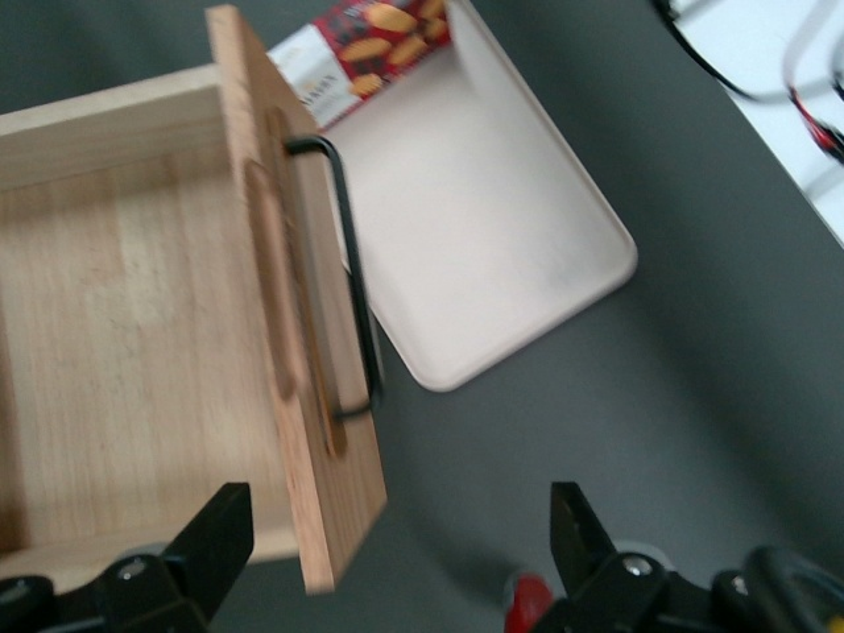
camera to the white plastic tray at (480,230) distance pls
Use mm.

545 millimeters

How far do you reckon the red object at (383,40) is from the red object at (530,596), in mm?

553 millimeters

